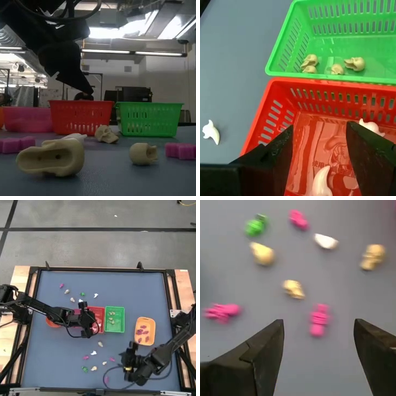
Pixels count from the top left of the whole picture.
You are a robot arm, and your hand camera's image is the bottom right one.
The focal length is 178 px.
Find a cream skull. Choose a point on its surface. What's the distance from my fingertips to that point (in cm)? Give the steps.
Where the fingertips would meet: at (320, 329), depth ≈ 10.9 cm
Cream skull: at (294, 288), depth ≈ 19.8 cm
Ahead = object depth − fingertip depth = 19.8 − 10.9 = 8.9 cm
Right of the fingertips ≈ -2.1 cm
Down from the fingertips ≈ -2.9 cm
Total distance = √(ahead² + right² + down²) = √(8.9² + (-2.1)² + (-2.9)²) = 9.6 cm
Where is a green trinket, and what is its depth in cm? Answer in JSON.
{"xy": [255, 225], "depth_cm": 23.7}
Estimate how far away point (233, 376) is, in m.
0.04
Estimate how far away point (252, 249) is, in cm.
23.6
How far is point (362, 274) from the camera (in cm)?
21.7
